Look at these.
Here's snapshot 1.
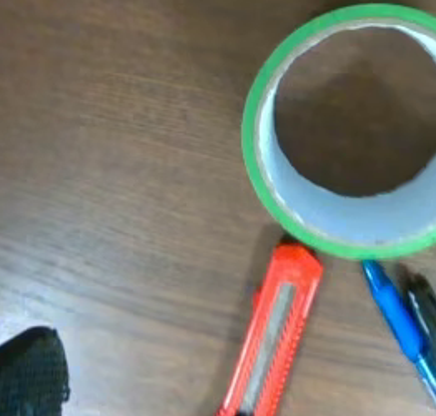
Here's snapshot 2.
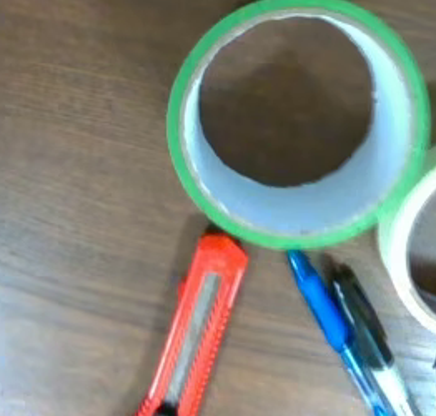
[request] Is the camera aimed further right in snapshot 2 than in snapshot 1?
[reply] yes
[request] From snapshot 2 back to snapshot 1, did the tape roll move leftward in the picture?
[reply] no
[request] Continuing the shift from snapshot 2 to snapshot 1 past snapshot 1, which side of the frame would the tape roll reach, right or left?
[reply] right
